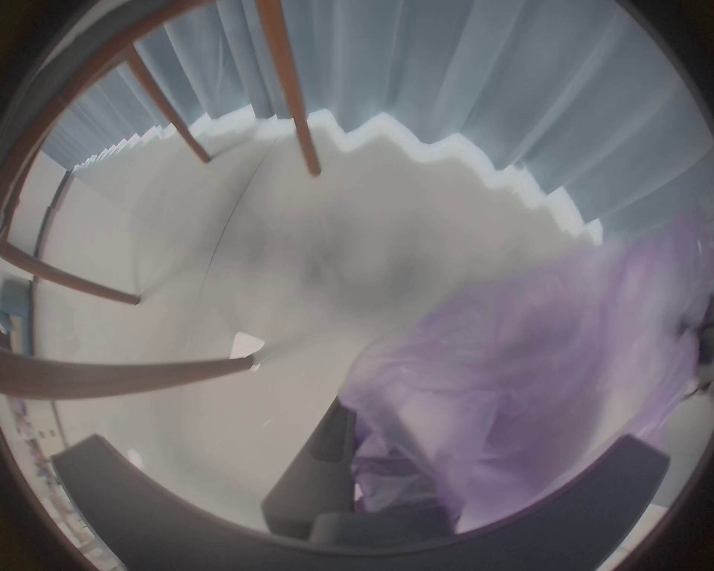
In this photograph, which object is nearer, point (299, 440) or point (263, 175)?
point (299, 440)

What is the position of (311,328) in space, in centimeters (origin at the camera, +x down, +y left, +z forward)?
(7.3, 7.8, 32.4)

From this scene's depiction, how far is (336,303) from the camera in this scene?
1.092 ft

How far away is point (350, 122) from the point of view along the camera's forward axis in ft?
1.153

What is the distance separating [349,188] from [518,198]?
1.428 feet

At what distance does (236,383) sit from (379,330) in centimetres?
28.2

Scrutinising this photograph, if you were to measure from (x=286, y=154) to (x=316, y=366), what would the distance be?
0.462 metres

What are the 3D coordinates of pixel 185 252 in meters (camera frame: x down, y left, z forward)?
(-0.074, 0.378, 0.335)

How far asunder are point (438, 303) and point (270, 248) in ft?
1.083

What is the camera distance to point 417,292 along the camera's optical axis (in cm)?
33.7

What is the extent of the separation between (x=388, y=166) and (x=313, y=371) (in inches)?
17.29

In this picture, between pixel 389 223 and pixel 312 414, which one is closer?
pixel 312 414

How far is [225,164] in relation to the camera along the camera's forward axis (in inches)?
14.69

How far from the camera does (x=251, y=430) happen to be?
0.282 metres

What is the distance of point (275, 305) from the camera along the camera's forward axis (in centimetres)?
32.8

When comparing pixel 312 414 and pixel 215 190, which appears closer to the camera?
pixel 312 414

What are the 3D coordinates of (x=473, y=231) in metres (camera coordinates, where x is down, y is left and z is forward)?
(-0.115, -0.245, 0.359)

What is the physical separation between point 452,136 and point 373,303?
449 mm

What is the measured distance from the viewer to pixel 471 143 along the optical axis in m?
0.362

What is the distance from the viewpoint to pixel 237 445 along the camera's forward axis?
27.3 centimetres

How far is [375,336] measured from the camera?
0.324 metres
